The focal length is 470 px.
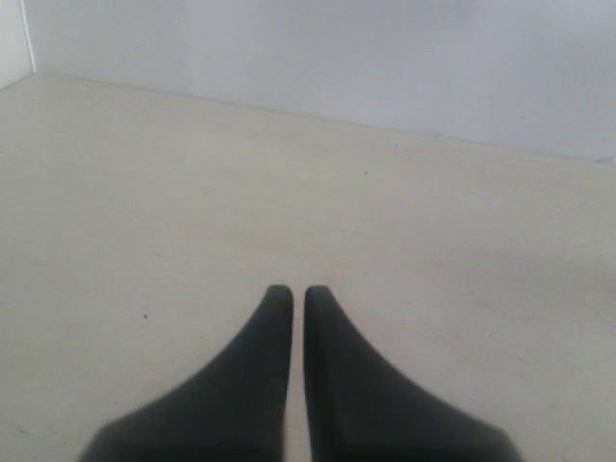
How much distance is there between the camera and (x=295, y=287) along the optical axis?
0.385 metres

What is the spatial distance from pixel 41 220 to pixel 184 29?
0.299m

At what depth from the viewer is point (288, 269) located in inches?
15.83

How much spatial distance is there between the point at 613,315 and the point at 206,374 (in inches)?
17.12

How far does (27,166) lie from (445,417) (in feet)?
1.666

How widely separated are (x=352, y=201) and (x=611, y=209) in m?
0.306

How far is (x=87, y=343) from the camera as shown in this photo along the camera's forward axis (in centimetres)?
31.5

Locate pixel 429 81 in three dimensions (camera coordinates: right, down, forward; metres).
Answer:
(0.157, -0.163, 0.604)

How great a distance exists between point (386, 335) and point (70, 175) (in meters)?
0.336

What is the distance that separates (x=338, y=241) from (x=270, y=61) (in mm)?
277

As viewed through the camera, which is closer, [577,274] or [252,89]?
[577,274]

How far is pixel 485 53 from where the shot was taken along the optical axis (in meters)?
0.579

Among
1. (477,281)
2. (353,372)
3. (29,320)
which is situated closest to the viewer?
(353,372)

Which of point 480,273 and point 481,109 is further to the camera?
point 481,109

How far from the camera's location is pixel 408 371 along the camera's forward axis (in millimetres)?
331

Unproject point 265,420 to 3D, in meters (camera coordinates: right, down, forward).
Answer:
(-0.005, 0.026, 0.058)

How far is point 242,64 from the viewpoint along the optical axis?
0.605 m

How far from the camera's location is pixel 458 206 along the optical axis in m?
0.518

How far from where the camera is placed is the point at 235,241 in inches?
16.55

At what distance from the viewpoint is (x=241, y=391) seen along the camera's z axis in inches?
2.63

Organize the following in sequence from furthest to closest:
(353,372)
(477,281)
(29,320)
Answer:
(477,281) → (29,320) → (353,372)

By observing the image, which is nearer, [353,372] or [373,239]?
[353,372]

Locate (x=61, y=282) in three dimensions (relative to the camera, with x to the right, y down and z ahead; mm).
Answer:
(-181, 54, 353)
